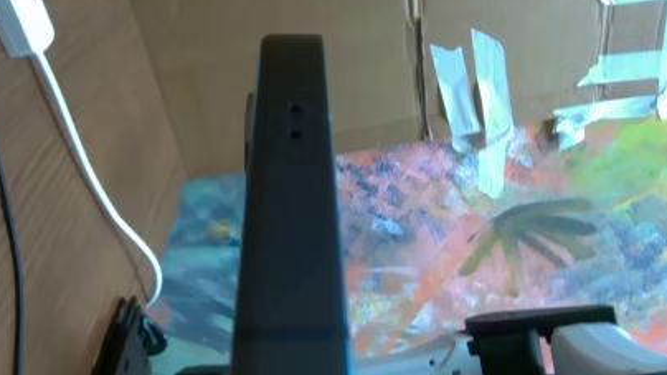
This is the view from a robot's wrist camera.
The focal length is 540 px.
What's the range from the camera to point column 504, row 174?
104.7 centimetres
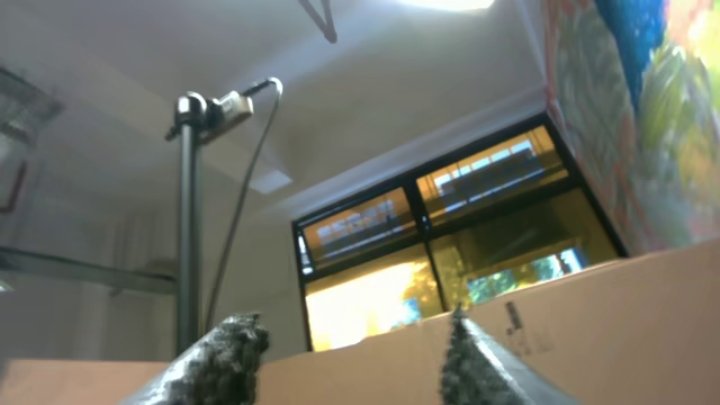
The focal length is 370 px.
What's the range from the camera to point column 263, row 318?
347.9 centimetres
